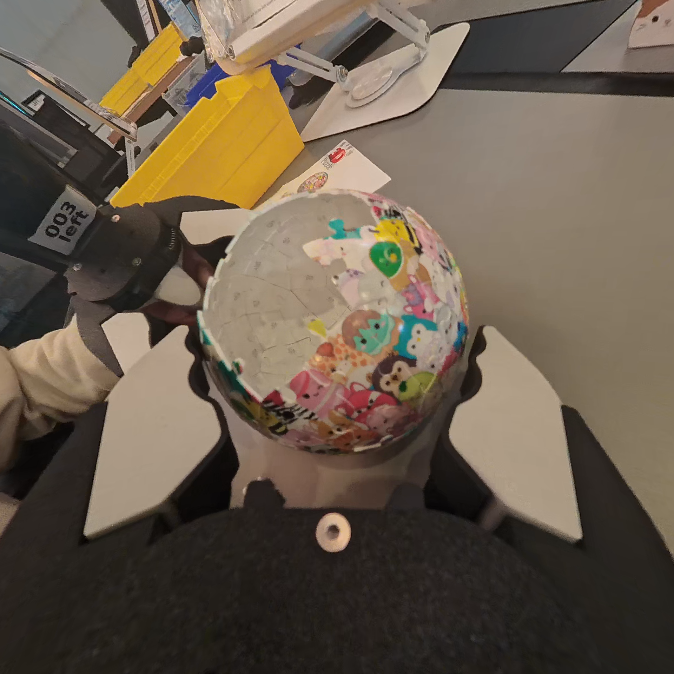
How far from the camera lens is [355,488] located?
0.18 meters

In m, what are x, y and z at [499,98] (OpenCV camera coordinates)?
(0.157, -0.231, 0.274)

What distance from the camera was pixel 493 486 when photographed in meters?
0.06

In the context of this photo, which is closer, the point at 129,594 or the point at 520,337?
the point at 129,594

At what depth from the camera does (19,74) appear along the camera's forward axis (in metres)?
3.20

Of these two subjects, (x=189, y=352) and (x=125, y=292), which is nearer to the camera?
(x=189, y=352)

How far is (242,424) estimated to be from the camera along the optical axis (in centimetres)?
24.6

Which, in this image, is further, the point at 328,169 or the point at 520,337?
the point at 328,169

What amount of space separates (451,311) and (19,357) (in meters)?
0.45

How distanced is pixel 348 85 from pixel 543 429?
56.6 centimetres

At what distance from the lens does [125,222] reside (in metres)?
0.19

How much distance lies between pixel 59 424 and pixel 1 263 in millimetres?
4575

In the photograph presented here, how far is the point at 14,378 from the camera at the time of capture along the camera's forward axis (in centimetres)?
30.8

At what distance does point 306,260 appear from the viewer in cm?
9.8

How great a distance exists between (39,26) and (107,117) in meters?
4.32

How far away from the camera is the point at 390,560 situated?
4.6cm

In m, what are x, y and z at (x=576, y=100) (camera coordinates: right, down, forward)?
(0.193, -0.190, 0.228)

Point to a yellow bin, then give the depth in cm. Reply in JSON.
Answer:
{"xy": [218, 146], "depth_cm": 36.4}
